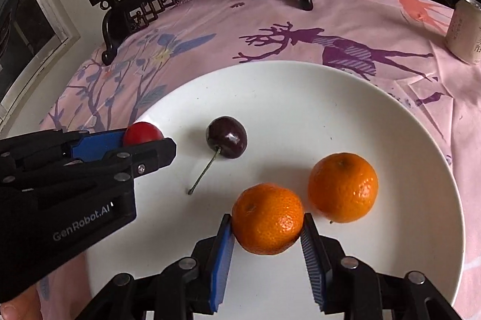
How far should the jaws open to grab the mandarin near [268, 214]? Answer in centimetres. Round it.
~3 cm

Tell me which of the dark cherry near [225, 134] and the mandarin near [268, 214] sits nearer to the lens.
The mandarin

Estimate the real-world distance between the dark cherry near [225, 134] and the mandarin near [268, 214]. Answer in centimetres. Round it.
~7 cm

